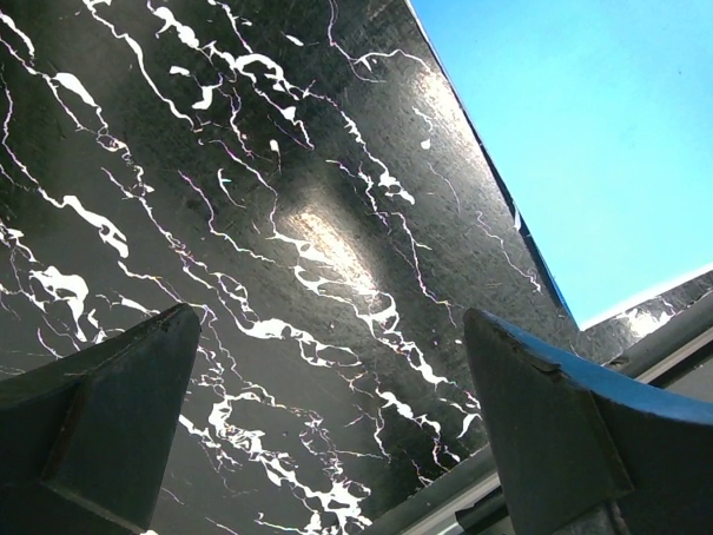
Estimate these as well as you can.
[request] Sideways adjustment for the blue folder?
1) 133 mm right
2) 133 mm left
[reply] 1
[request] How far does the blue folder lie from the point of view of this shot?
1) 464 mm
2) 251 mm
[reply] 2
